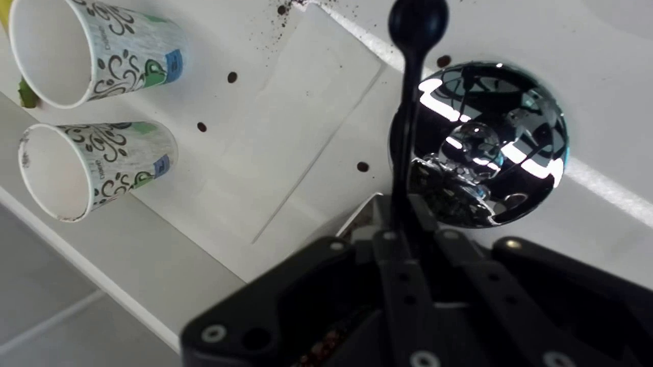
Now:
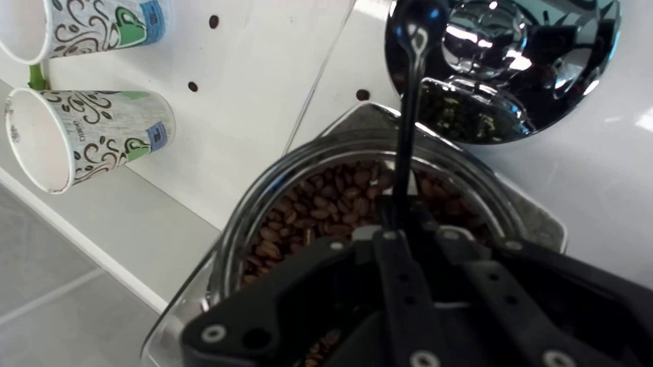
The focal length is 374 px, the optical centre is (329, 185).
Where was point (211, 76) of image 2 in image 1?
[222, 121]
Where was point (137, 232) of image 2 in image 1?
[135, 256]
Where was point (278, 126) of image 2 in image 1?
[282, 176]
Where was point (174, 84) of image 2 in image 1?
[183, 121]
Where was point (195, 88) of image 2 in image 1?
[203, 129]
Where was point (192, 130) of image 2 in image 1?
[195, 164]
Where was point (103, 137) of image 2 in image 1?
[118, 174]
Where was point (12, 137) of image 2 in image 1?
[23, 162]
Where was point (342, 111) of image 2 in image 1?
[342, 175]
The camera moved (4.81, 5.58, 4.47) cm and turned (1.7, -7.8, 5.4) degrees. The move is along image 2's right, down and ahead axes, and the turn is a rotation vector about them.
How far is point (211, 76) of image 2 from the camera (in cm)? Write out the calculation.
In image 1: (222, 121)
Lens distortion: small
Without the rotation = (222, 121) rotated by (-1.7, 7.8, -5.4) degrees = (271, 142)
Parallax in y = 142 - 76 = 66 px
Pixels from centre = 142 - 185 = -43 px
Depth = (focal length * move down - pixels from centre * move ahead) / parallax = (374 * 5.58 - (-43) * 4.47) / 66 = (2086.92 - (-192.21)) / 66 = 2279.13 / 66 = 34.5 cm
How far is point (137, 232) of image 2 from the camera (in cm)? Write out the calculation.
In image 1: (135, 256)
Lens distortion: small
Without the rotation = (135, 256) rotated by (-1.7, 7.8, -5.4) degrees = (202, 278)
Parallax in x = 202 - 137 = 65 px
Pixels from centre = 202 - 329 = -127 px
Depth = (focal length * move right - pixels from centre * move ahead) / parallax = (374 * 4.81 - (-127) * 4.47) / 65 = (1798.94 - (-567.69)) / 65 = 2366.63 / 65 = 36.4 cm
